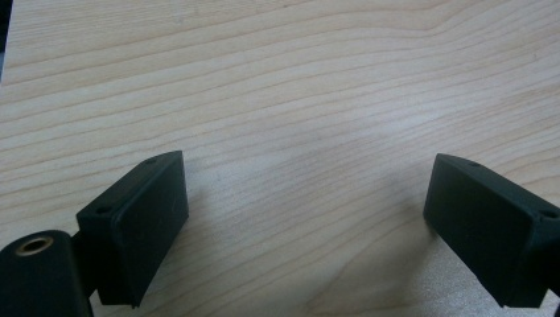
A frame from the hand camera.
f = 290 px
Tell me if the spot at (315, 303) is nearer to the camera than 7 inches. yes
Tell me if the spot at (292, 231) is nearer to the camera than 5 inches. yes
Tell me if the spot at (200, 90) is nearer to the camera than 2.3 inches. no
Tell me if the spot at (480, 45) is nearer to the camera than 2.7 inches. no
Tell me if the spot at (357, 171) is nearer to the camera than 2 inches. no
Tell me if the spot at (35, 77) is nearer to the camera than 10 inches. yes
